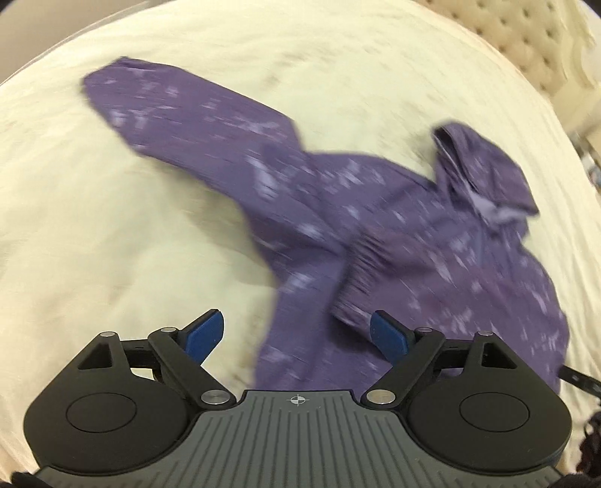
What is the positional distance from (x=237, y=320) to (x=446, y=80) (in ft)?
2.38

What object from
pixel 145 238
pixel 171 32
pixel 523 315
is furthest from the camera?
pixel 171 32

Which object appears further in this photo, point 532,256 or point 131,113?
point 532,256

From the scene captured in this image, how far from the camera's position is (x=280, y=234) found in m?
0.21

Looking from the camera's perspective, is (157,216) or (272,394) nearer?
(272,394)

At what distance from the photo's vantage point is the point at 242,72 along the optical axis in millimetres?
330

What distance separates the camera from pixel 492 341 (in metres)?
0.08

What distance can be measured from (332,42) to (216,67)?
0.930ft

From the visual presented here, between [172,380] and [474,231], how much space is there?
14.50 inches

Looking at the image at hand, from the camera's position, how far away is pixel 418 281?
26.1 centimetres

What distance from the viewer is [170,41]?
324 millimetres

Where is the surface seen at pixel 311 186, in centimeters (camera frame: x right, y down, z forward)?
(1.4, -5.9, 24.4)

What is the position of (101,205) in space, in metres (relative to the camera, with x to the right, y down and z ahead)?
(-0.173, -0.043, 0.204)

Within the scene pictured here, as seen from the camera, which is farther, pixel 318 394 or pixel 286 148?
pixel 286 148

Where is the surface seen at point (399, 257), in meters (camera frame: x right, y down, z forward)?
(0.101, 0.004, 0.262)

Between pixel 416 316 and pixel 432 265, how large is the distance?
0.217 feet

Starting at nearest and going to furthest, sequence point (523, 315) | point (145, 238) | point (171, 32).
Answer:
1. point (145, 238)
2. point (523, 315)
3. point (171, 32)

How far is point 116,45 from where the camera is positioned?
0.29m

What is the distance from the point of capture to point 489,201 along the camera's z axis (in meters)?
0.36

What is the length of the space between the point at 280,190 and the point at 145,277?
0.13 m

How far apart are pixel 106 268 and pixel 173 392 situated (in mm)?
180

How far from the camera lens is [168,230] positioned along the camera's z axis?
0.22 metres

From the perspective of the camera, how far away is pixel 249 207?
19.7 centimetres
